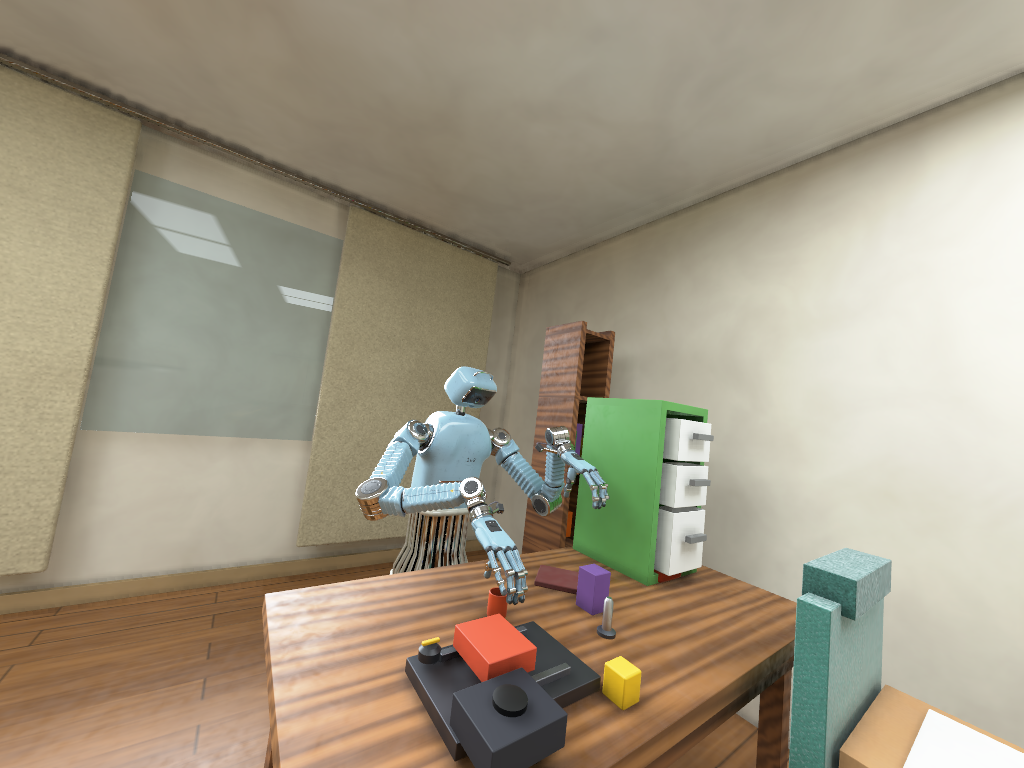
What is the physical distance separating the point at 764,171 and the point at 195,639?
3.609m

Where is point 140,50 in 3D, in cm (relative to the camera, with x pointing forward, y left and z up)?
(160.7, 160.6, 144.2)

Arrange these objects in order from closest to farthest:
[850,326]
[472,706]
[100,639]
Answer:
[472,706]
[850,326]
[100,639]

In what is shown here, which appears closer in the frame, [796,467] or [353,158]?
[796,467]

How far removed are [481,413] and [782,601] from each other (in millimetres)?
2507

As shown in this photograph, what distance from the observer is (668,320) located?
2252 millimetres

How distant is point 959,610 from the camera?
1229mm

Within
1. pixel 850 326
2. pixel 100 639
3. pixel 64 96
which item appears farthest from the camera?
pixel 64 96

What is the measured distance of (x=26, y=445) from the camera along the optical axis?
1.743 meters

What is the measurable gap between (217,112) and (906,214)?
10.507 ft

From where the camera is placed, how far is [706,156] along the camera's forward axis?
183.6 centimetres

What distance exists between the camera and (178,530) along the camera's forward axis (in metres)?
2.173

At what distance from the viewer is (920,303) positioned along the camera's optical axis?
1403mm

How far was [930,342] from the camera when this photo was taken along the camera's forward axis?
136.8 centimetres

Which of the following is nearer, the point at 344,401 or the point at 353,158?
the point at 353,158

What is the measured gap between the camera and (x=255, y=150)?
2199mm

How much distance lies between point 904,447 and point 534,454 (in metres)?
1.563

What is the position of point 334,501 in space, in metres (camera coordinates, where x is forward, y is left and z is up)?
(2.513, 1.200, -0.794)

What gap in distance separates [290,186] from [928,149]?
331.3 centimetres

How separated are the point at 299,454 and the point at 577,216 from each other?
2481 millimetres

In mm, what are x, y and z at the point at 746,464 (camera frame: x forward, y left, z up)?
(1799, -1135, -390)

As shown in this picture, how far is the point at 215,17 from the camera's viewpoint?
1.422 meters

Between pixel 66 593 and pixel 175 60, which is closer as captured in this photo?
pixel 175 60
